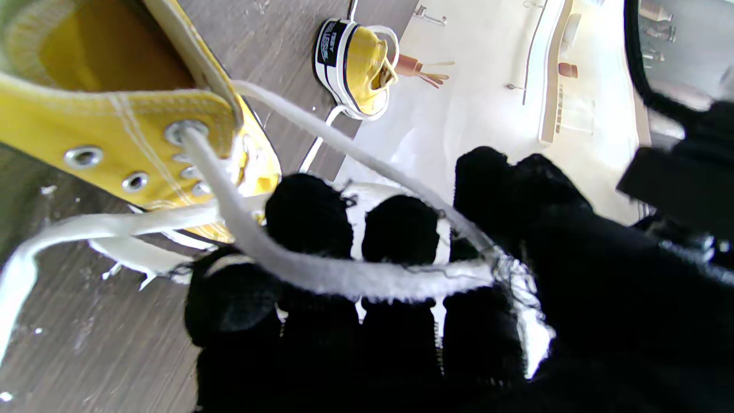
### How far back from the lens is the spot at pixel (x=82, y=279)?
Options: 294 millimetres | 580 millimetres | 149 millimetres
149 millimetres

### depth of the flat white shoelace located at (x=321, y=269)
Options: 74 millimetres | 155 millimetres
74 millimetres

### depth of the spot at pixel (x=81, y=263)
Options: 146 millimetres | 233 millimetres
146 millimetres

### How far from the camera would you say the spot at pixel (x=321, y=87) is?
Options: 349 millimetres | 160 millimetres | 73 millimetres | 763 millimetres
349 millimetres

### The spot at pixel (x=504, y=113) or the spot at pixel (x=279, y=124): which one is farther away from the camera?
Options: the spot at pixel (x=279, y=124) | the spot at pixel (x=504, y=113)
the spot at pixel (x=504, y=113)

